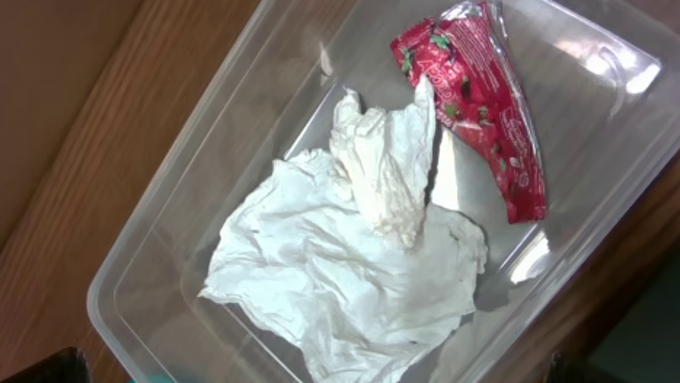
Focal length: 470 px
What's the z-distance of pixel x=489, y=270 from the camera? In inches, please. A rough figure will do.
about 11 inches

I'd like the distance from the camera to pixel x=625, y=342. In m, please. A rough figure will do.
about 0.24 metres

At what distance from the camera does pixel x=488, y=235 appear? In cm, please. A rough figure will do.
about 29 centimetres

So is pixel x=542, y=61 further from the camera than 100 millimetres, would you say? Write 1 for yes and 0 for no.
1

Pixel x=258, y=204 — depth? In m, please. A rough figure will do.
about 0.33 metres

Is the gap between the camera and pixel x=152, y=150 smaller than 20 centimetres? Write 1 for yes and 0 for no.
0

